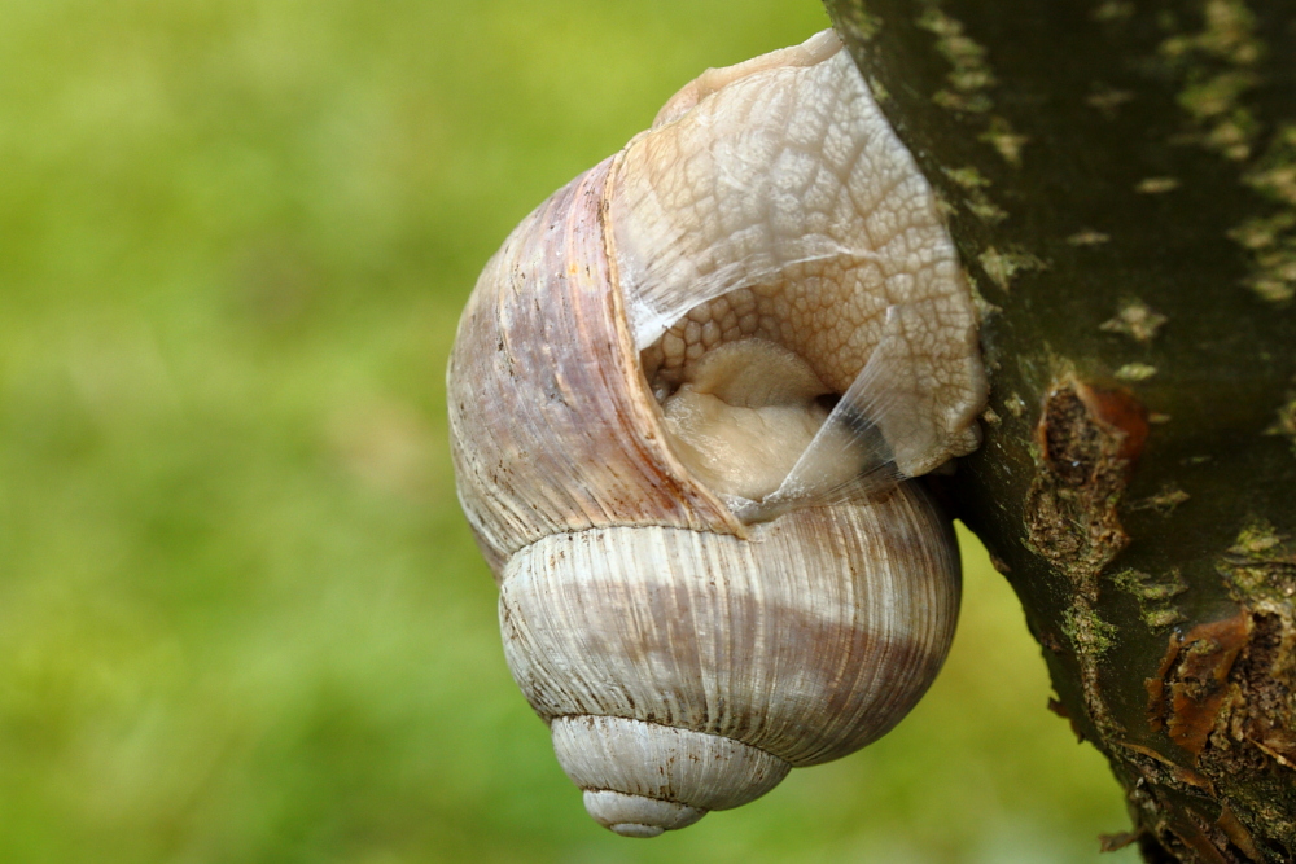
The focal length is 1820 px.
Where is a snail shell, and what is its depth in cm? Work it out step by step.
Pixel: (719, 439)
Opposite edges: (668, 828), (771, 57)
Size in the image = √((771 − 668)² + (828 − 57)²) = 778 px
True size ≈ 4.2 cm
Distance = focal length × true size / size in the image = 1820 × 4.2 / 778 = 9.8 cm
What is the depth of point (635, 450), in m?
0.10
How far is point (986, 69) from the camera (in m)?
0.07
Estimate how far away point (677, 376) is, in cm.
10.2
